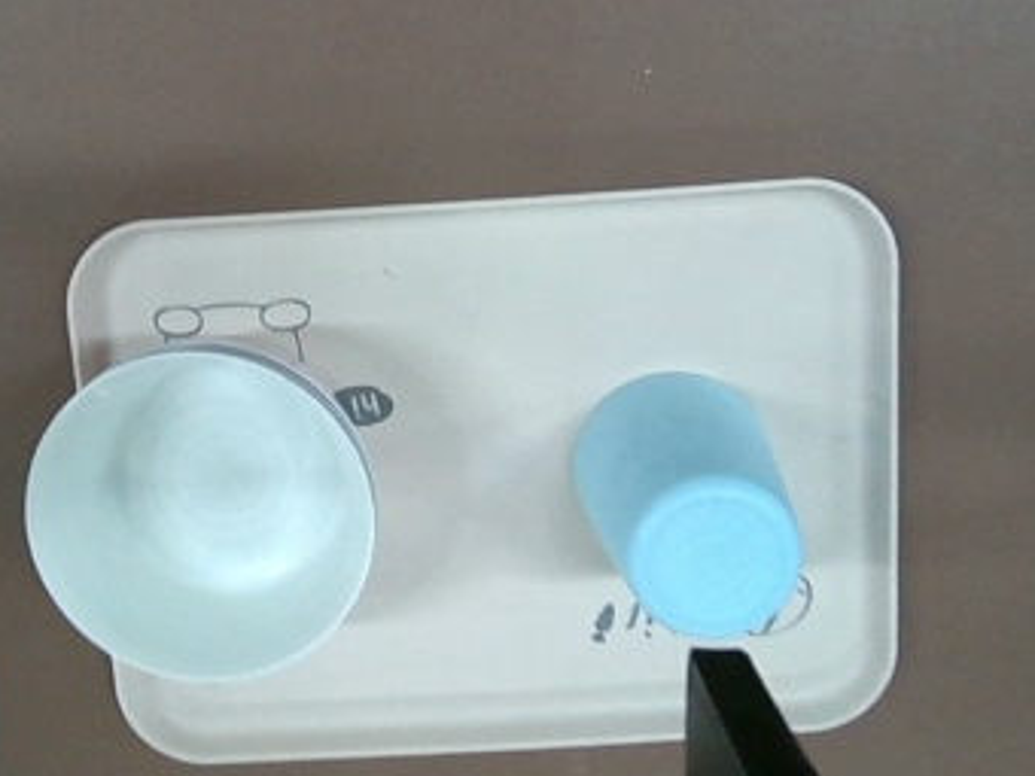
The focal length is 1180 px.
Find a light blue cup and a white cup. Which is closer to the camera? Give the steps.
Light blue cup: pixel (674, 467), depth ≈ 38.1 cm
White cup: pixel (202, 491), depth ≈ 44.3 cm
Depths: 38.1 < 44.3
Closer to the camera: light blue cup
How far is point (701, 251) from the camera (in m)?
0.437
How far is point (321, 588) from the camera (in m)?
0.424
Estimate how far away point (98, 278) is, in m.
0.444
